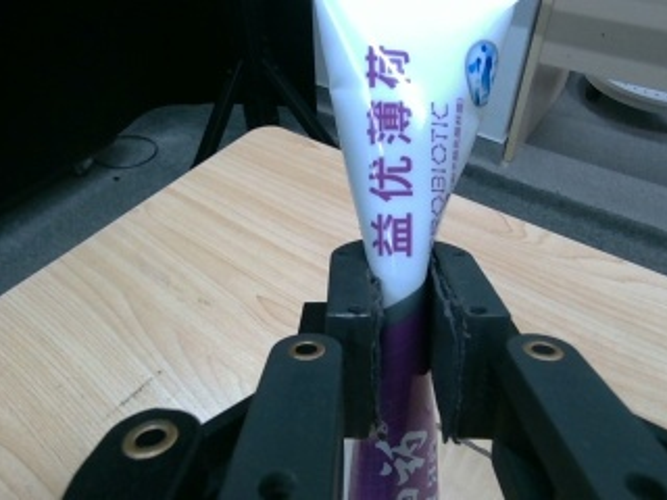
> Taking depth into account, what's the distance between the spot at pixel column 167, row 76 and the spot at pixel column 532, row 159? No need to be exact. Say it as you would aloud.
one hundred twenty-two centimetres
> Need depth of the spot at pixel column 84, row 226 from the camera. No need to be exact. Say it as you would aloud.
one hundred thirty-three centimetres
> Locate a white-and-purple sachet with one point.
column 407, row 134
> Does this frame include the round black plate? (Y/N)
N
